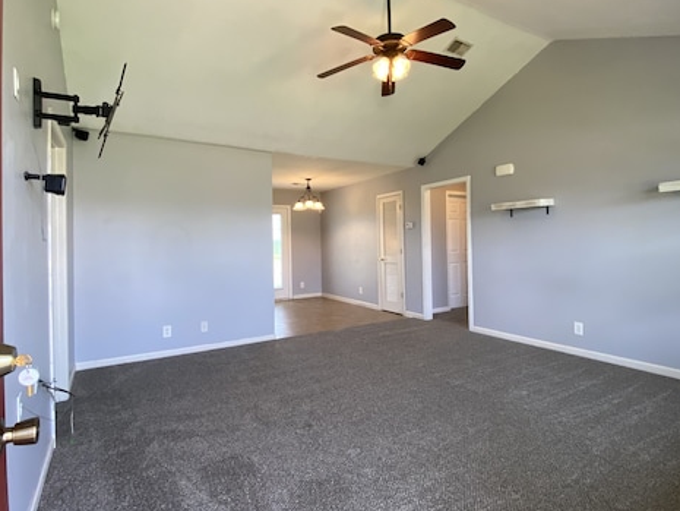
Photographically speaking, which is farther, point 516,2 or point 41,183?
point 516,2

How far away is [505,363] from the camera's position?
4141mm

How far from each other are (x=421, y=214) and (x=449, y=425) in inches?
160

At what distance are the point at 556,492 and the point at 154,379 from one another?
10.9ft

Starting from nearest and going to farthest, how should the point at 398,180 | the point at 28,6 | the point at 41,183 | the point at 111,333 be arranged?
the point at 28,6 → the point at 41,183 → the point at 111,333 → the point at 398,180

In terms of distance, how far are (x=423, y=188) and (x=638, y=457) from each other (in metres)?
4.55

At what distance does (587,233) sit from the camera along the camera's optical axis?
13.8ft

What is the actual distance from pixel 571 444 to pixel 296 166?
5.12m

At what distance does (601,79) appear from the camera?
3.98m

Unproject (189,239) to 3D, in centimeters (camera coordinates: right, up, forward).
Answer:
(-175, 20, 467)

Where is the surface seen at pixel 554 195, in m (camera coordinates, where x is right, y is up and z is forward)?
(2.43, 0.69, 4.48)

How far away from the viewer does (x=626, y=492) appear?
6.77ft

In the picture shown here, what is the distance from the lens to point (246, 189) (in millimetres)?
4996

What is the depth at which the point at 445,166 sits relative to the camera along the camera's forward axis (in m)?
5.91

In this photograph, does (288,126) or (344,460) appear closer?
(344,460)

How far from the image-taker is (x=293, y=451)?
2511 millimetres

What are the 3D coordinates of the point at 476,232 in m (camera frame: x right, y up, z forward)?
(1.86, 0.33, 5.44)

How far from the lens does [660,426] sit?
274 centimetres

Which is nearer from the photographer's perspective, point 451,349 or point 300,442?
point 300,442

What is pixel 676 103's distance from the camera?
11.5 ft

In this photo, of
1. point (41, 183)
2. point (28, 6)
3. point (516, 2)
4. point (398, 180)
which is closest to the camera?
point (28, 6)

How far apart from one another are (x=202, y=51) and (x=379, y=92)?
1.99 meters

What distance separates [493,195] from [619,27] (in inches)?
85.4
